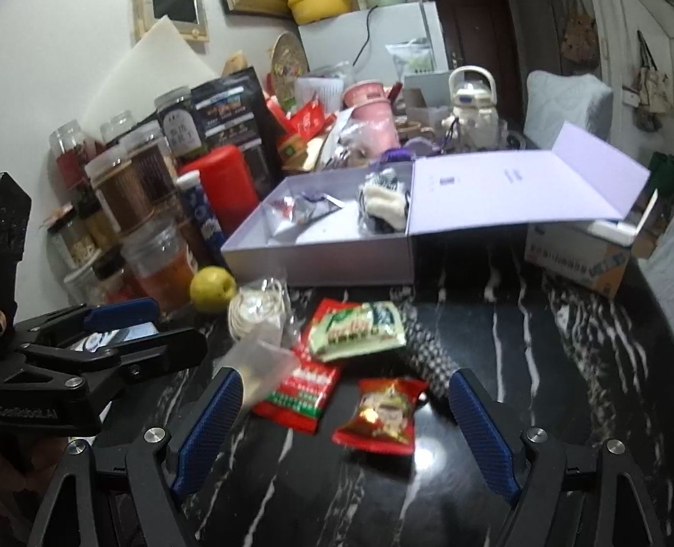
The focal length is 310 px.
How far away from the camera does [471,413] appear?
0.293ft

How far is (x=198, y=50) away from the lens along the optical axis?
0.568 meters

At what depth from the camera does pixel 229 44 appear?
0.667 m

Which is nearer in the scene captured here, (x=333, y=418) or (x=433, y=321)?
(x=333, y=418)

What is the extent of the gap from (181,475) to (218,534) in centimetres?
16.2

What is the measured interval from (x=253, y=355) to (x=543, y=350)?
0.232m

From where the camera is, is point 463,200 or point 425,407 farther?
point 463,200

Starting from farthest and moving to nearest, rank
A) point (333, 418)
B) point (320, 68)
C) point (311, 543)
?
point (320, 68) → point (333, 418) → point (311, 543)

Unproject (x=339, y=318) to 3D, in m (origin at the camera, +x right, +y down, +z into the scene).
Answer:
(0.002, 0.039, 0.263)

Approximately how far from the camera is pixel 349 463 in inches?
7.12

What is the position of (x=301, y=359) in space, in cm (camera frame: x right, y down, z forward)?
(-3.0, 7.3, 25.3)

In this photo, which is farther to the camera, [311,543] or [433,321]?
[433,321]

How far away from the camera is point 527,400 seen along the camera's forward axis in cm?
18.0

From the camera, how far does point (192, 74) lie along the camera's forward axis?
21.00 inches

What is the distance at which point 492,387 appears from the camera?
0.649 ft

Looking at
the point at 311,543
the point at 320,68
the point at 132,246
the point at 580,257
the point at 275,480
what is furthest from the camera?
the point at 320,68

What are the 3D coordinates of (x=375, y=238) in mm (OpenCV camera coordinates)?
(36, -33, 290)

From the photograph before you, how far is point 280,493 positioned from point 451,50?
4117 mm

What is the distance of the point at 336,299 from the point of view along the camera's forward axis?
32.1 centimetres

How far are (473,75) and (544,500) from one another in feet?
2.136

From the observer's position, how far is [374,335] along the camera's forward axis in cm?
22.8

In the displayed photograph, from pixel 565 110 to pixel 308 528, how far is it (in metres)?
0.883

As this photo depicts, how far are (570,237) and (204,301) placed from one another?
0.391m
